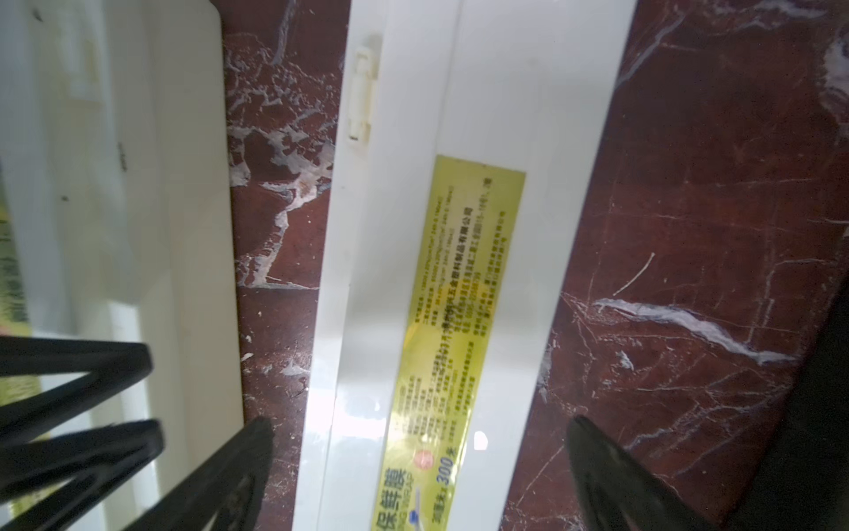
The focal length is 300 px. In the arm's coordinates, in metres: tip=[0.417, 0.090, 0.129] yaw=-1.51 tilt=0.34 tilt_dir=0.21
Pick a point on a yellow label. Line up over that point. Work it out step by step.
Yellow label: pixel (476, 192)
Where the gripper would land: (422, 397)
Error right in the picture ≈ 0.018 m
Error up in the picture ≈ 0.071 m
Picture right, in the arm's axes = (cos(yaw), sin(yaw)) = (cos(-1.51), sin(-1.51)) = (0.061, -0.998)
Picture up, in the arm's axes = (-sin(yaw), cos(yaw)) = (0.998, 0.061)
Move = error right × picture right + error up × picture up = 0.018 × (0.061, -0.998) + 0.071 × (0.998, 0.061) = (0.072, -0.014) m
Goal = tip + move = (0.417, 0.090) + (0.072, -0.014) = (0.489, 0.076) m
Length of the move = √(0.072² + (-0.014)²) = 0.073 m
Lined up before moving (within 0.02 m)? 0.073 ≥ 0.02, so no
